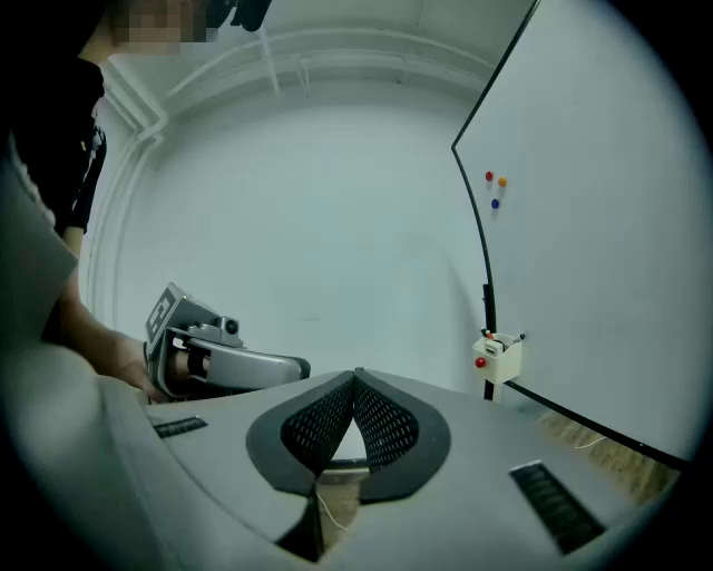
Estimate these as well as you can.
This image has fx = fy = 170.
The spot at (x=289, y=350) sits 0.861 meters from the camera.
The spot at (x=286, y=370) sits 0.102 meters from the camera.
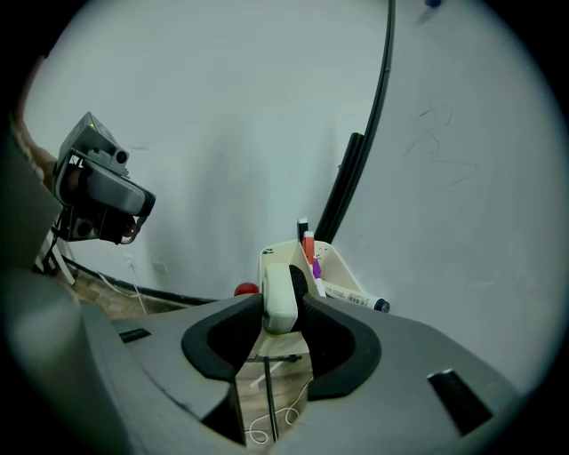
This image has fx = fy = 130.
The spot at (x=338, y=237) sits 0.189 meters from the camera.
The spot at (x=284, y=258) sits 0.190 meters from the camera.
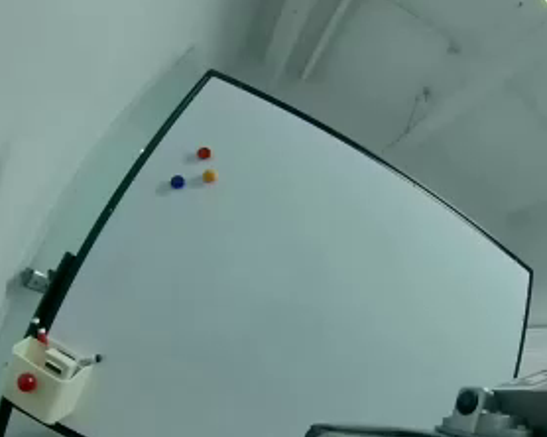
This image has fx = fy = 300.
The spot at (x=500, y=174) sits 2.748 meters from the camera.
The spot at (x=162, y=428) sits 0.442 meters from the camera.
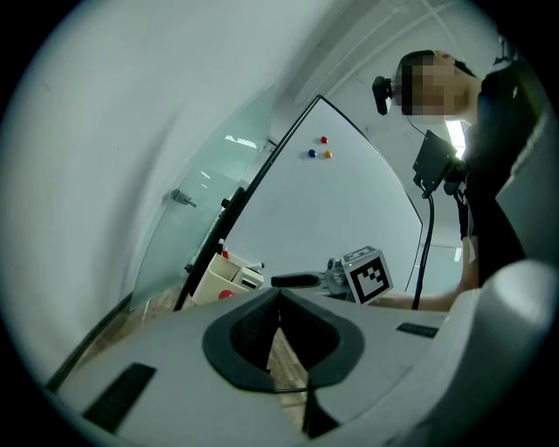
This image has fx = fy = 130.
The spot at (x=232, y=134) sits 1.009 meters from the camera.
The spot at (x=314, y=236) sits 0.402 meters from the camera.
